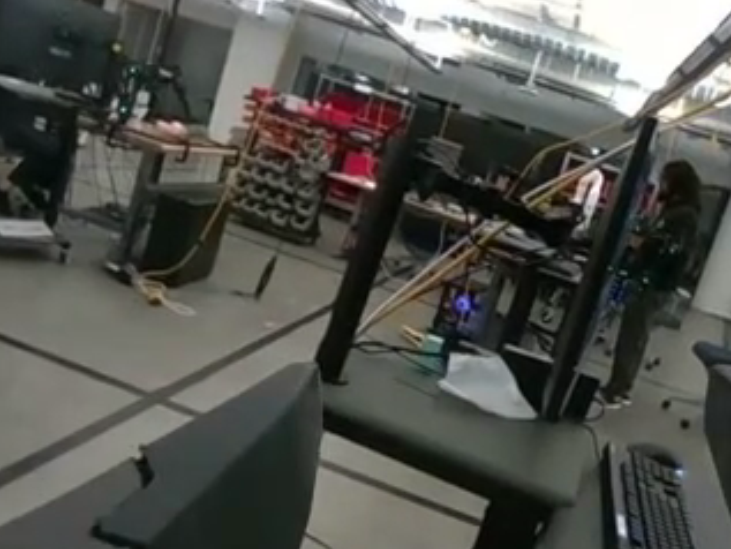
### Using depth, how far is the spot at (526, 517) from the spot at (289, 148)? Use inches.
188.5 in

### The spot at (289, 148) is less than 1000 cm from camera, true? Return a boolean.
true

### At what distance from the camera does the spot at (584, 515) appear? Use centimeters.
113.4 cm

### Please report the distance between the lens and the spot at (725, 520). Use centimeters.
116.7 cm

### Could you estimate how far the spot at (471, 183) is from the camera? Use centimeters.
119.1 cm

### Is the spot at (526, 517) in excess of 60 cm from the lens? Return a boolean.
true

